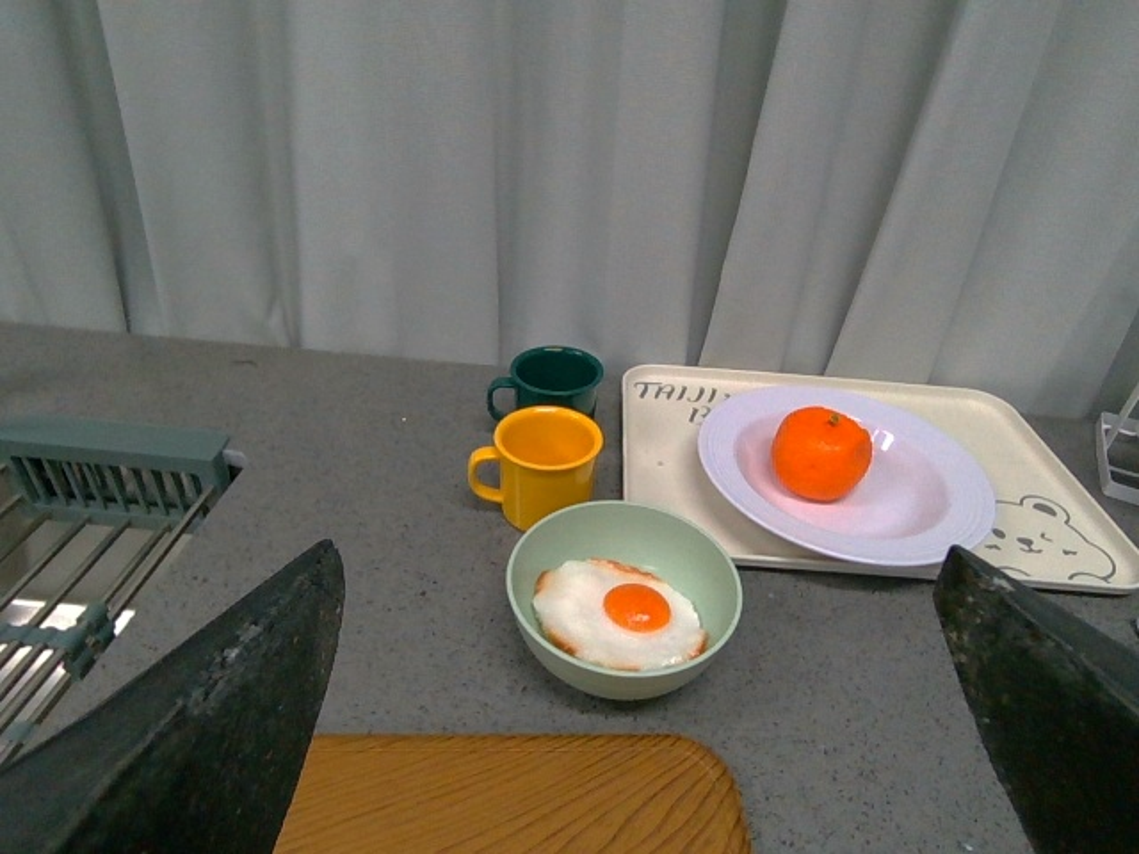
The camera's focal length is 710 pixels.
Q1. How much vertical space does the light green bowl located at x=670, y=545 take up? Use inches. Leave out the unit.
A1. 2.1

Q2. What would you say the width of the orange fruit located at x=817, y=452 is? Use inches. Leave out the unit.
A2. 2.8

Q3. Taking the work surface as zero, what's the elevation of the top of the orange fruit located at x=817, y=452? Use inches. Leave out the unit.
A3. 2.8

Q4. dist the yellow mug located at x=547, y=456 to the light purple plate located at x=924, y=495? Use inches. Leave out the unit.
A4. 12.2

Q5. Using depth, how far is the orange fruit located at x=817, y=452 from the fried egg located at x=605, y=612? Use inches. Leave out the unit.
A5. 8.5

